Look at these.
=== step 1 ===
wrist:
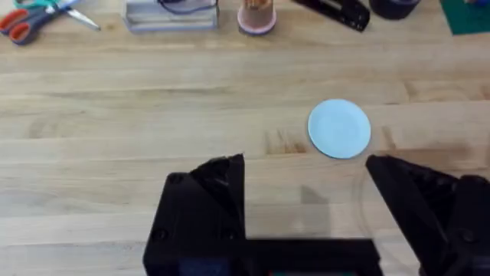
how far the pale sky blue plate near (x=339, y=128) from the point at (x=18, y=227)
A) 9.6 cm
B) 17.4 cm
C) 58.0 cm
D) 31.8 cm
C
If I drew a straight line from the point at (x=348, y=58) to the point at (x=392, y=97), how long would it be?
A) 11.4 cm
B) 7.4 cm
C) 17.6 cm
A
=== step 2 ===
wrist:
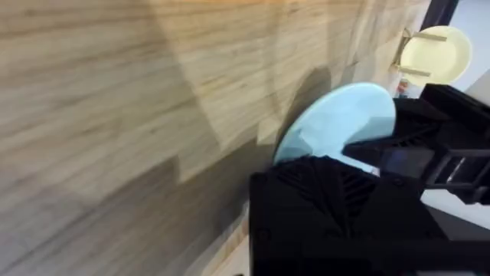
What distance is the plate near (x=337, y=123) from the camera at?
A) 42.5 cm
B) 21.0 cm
B
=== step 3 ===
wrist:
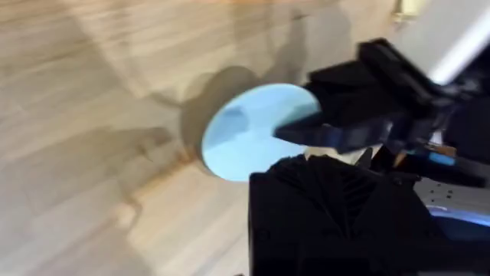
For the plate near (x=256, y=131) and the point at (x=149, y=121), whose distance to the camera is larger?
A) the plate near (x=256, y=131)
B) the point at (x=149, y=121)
A
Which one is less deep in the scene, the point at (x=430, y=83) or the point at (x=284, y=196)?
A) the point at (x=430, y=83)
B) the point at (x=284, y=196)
B
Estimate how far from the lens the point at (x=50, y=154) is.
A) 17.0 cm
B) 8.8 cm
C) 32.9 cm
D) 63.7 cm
A
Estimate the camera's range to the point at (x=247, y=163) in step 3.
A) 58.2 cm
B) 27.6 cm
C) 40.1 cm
B
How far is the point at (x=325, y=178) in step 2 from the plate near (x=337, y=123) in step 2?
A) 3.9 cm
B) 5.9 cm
B
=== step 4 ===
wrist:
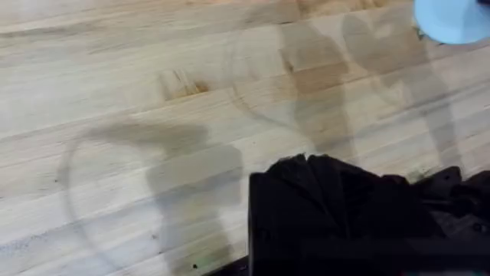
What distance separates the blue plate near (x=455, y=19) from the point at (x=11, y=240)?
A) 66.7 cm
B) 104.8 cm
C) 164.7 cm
A
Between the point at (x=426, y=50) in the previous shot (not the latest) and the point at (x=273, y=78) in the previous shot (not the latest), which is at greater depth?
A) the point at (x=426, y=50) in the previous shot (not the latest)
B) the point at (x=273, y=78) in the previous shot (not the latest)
B
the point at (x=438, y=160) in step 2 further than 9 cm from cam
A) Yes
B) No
A
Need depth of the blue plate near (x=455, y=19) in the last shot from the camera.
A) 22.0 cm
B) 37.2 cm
B
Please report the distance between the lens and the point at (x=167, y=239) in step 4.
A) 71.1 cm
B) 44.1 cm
B
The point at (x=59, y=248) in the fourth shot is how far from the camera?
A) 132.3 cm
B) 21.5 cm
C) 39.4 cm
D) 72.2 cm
C
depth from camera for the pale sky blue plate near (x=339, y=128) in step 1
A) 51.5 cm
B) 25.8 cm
A
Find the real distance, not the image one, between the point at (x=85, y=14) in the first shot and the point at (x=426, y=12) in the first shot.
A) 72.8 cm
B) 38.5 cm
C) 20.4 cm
A
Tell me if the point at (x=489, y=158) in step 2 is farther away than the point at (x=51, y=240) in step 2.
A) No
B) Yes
B
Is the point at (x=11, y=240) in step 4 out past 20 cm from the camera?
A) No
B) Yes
B
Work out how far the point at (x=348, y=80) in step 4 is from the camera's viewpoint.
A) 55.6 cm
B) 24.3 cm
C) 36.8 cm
A
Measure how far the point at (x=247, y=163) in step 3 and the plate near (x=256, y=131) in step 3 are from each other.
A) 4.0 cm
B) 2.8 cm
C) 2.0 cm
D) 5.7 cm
A
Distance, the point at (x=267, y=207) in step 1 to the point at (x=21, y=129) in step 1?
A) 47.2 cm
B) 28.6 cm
A
